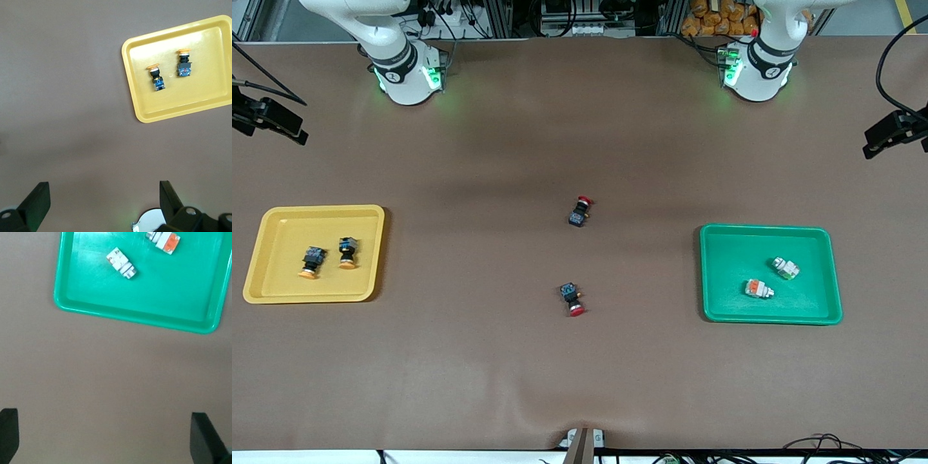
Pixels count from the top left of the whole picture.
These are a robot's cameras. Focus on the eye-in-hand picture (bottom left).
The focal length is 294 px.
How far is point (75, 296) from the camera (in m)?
0.614
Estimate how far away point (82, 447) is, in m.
0.686
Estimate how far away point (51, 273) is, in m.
0.605
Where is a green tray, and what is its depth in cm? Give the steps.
Pixel: (90, 277)
Endpoints: (60, 243), (230, 271)
Span in pixels = sqrt((230 - 60)^2 + (271 - 243)^2) = 172 px
Real span: about 33.6 cm
Distance from the camera = focal length * real span / span in pixels = 294 * 33.6 / 172 = 57.4 cm
